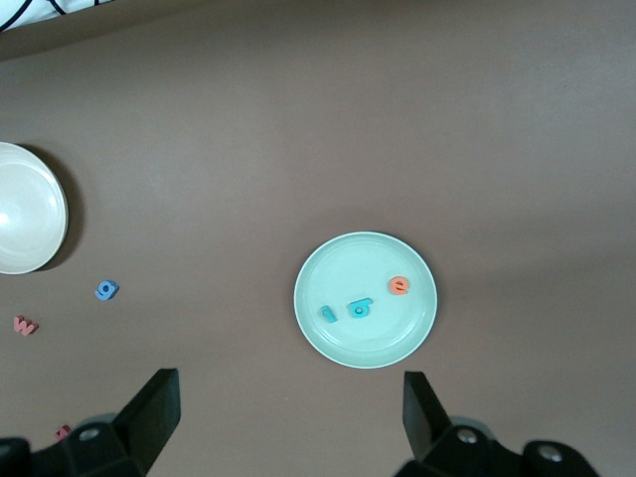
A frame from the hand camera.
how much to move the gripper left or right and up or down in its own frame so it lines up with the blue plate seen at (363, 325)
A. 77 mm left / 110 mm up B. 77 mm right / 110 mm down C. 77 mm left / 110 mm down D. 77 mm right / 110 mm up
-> B. 77 mm right / 110 mm down
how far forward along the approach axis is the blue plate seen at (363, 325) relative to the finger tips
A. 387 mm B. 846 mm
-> A. 387 mm
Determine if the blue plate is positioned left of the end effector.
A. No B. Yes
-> A. No
